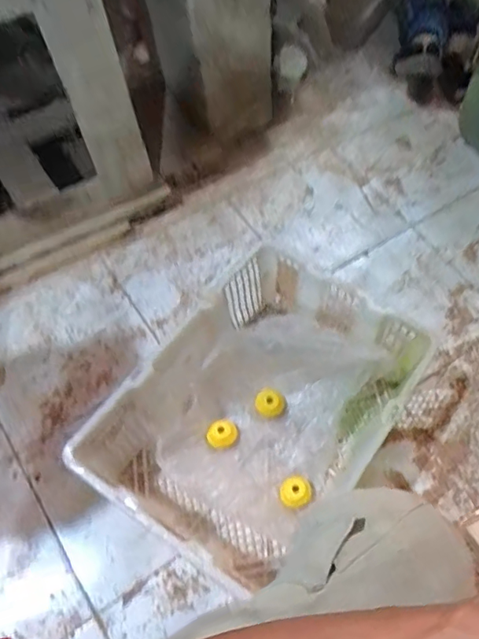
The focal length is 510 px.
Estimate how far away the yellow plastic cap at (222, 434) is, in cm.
86.3
